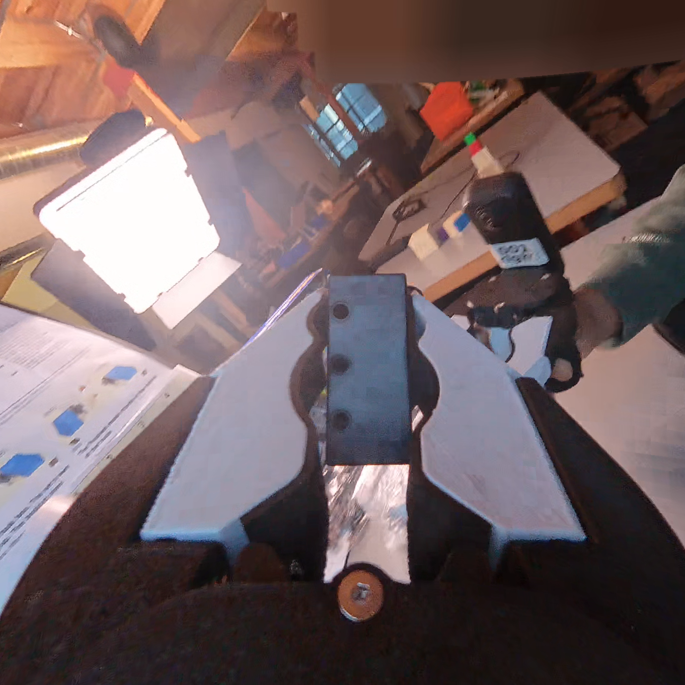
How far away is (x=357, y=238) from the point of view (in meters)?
4.331

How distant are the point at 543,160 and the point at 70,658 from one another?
1.030m

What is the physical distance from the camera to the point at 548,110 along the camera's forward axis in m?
1.150

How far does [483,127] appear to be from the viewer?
2.672m

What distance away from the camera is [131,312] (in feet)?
2.442

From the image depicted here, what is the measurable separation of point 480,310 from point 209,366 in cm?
60.7

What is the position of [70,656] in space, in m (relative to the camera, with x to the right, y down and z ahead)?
(-0.033, 0.038, 0.053)

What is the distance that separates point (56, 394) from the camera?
469mm

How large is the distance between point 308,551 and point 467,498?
14.81 inches

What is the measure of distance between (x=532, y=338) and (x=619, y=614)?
0.752 feet

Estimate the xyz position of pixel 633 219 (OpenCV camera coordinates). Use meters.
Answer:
(0.438, -0.186, 0.571)

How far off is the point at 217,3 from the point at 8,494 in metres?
4.545

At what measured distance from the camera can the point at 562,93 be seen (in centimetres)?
159.3

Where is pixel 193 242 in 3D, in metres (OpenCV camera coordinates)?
(-0.271, -0.188, 0.775)

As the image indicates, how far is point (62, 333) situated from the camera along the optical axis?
1.750ft

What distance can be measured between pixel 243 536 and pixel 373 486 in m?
0.451

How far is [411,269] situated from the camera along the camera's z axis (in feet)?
3.040

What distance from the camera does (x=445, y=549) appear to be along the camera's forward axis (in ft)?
0.243
